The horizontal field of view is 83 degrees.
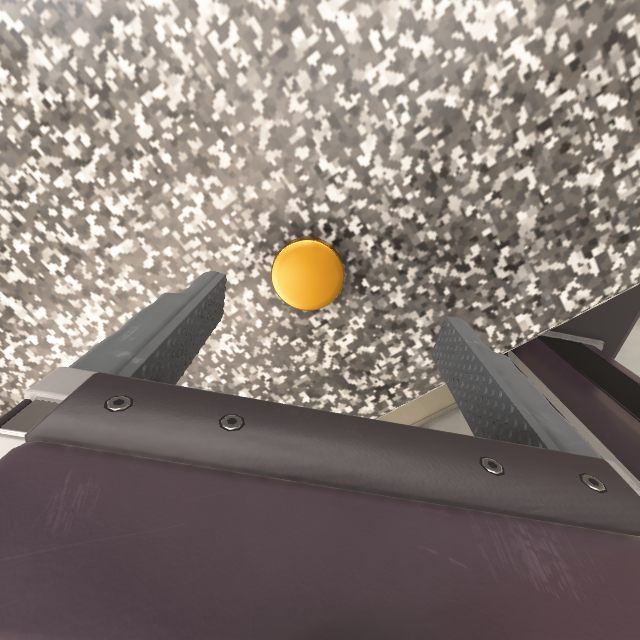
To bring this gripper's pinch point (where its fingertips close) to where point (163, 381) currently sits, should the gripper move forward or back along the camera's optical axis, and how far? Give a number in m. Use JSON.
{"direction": "back", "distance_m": 0.071}

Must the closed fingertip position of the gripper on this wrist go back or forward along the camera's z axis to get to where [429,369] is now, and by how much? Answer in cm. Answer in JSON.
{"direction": "forward", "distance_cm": 5.4}

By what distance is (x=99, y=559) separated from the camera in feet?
0.136

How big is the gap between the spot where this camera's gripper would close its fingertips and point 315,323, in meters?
0.044

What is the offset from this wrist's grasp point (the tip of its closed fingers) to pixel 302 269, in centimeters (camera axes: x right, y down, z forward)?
(-1.7, -2.7, 1.8)

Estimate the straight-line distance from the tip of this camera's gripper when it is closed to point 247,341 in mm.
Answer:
74

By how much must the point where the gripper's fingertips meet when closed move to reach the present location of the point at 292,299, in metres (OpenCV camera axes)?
(-0.023, -0.010, 0.026)

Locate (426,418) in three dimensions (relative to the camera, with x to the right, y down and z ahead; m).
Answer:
(0.403, 0.373, 1.371)

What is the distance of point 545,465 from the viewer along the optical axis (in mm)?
73

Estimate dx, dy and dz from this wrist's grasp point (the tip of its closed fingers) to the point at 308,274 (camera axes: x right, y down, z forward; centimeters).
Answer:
(-1.3, -2.4, 1.9)

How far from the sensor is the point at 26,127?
187 millimetres

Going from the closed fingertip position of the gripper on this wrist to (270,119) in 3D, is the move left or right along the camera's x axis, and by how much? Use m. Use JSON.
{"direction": "left", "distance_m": 0.032}

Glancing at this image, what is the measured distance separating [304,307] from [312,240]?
3.9 cm

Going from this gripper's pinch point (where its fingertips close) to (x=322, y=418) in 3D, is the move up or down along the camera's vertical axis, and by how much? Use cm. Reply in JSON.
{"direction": "down", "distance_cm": 2.2}

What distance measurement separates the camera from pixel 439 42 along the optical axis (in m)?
0.170

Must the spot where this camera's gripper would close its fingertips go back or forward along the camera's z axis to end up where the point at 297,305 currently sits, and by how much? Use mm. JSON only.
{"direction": "forward", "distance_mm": 27}

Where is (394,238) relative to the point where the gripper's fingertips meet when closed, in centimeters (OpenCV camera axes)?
(3.6, -4.5, 2.1)

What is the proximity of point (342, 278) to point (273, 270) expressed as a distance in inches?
1.55

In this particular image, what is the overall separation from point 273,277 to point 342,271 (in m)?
0.039

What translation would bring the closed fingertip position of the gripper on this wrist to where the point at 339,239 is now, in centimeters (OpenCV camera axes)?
(0.4, -4.4, 2.1)
